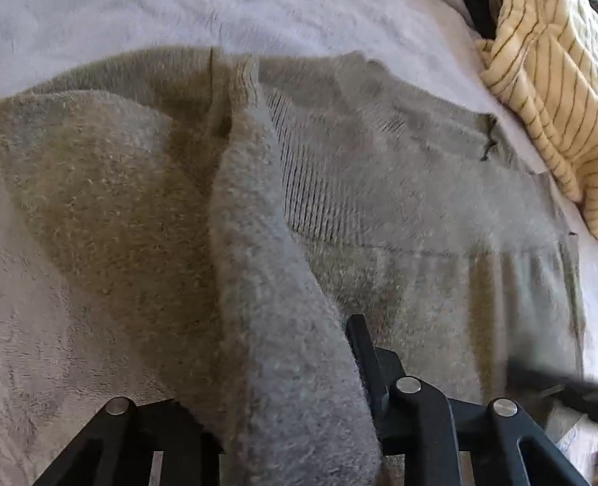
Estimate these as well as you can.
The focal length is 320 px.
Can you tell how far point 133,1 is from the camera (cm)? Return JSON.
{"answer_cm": 12.6}
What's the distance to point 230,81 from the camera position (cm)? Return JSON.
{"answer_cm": 13.2}
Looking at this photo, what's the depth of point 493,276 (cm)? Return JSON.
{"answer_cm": 18.7}
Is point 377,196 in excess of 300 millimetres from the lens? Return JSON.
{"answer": false}
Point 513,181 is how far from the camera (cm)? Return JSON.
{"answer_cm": 22.4}
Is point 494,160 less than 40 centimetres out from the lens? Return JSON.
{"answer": true}
